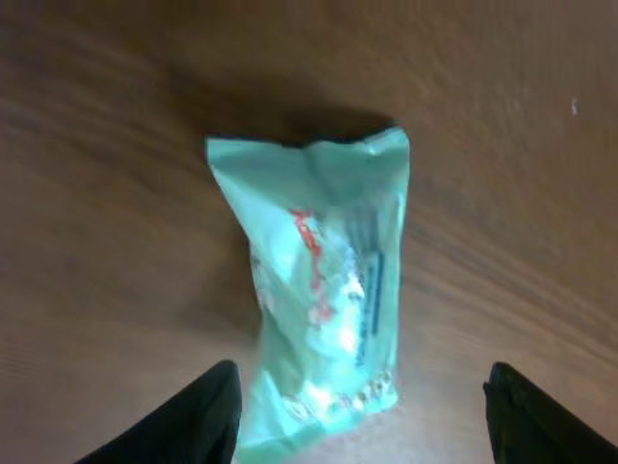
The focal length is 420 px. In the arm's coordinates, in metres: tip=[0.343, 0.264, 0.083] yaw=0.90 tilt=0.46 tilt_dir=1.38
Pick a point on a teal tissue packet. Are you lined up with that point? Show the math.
Teal tissue packet: at (317, 195)
Where the gripper would land: (301, 306)
Error right in the picture ≈ 0.008 m
Error up in the picture ≈ 0.035 m
Picture right, in the arm's axes = (cos(yaw), sin(yaw)) = (cos(0.90), sin(0.90)) = (0.622, 0.783)
Picture up, in the arm's axes = (-sin(yaw), cos(yaw)) = (-0.783, 0.622)
Move = error right × picture right + error up × picture up = 0.008 × (0.622, 0.783) + 0.035 × (-0.783, 0.622) = (-0.022, 0.028) m
Target = tip + move = (0.343, 0.264) + (-0.022, 0.028) = (0.321, 0.292) m
Length of the move = √((-0.022)² + 0.028²) = 0.036 m
Lined up (within 0.02 m)? 0.036 ≥ 0.02, so no
